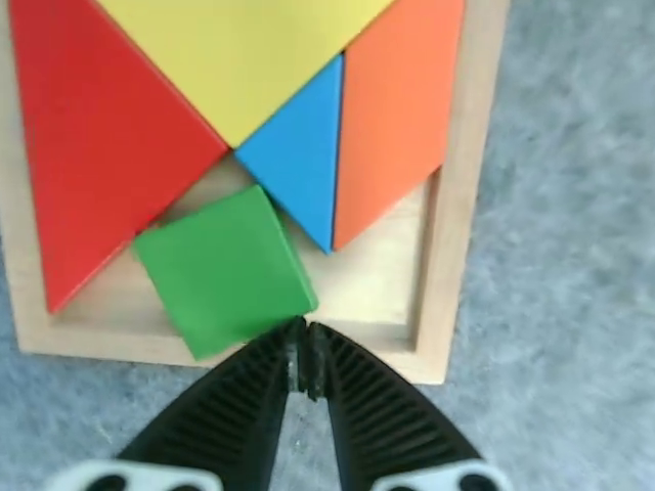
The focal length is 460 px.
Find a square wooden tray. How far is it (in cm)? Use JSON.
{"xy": [457, 205], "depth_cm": 11.5}
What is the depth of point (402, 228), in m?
0.12
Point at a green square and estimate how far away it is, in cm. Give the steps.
Pixel: (220, 270)
Opposite edges: (162, 302), (290, 243)
Size in the image = sqrt((290 - 162)^2 + (302 - 243)^2) = 141 px
True size: about 3.7 cm
Depth = focal length * true size / size in the image = 460 * 3.7 / 141 = 12.1 cm
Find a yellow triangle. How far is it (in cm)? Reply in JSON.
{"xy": [236, 52], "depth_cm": 10.3}
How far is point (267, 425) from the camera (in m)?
0.09
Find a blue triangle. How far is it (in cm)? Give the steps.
Pixel: (302, 165)
Opposite edges: (240, 147), (338, 154)
Size in the image = sqrt((338 - 240)^2 + (154 - 147)^2) = 98 px
True size: about 2.3 cm
Depth = focal length * true size / size in the image = 460 * 2.3 / 98 = 10.8 cm
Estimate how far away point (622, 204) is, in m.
0.12
